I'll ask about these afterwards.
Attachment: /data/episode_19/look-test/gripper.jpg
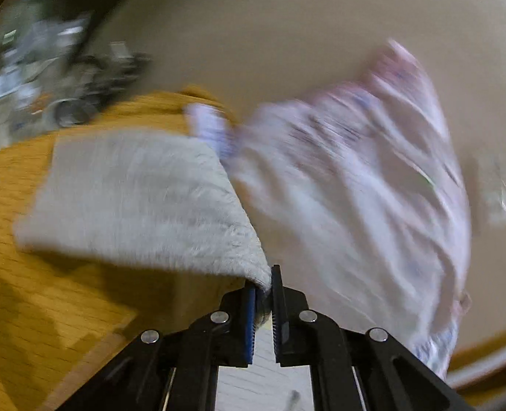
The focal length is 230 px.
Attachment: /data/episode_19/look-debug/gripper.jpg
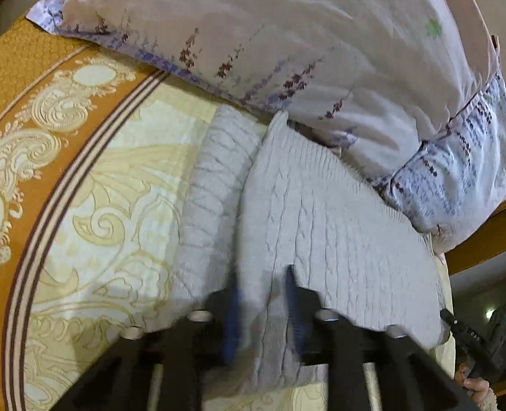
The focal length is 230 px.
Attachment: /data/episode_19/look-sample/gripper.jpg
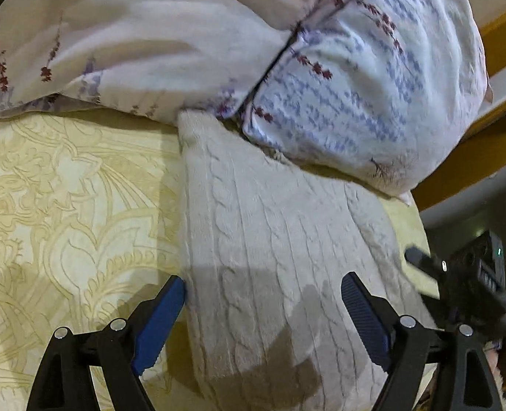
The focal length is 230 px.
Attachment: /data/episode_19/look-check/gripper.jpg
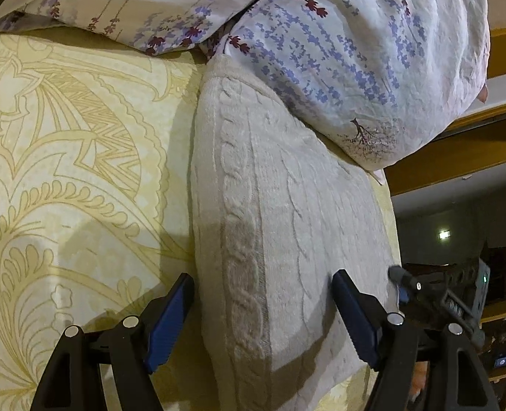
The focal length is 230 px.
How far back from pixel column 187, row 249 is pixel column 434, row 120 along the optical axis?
Around 4.1 in
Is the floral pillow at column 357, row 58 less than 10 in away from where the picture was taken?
Yes
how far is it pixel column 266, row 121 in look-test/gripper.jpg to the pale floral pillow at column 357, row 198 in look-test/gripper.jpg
Around 5.7 in
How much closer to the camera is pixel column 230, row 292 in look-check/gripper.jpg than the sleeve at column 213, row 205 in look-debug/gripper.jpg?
1.7 in
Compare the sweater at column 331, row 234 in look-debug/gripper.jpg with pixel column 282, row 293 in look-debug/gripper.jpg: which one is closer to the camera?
Pixel column 282, row 293 in look-debug/gripper.jpg
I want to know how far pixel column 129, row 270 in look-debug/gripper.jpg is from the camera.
Around 3.9 in
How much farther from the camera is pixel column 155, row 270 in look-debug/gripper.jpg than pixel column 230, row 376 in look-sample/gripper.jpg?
0.9 in
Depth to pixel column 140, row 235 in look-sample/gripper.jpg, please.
Around 5.0 in
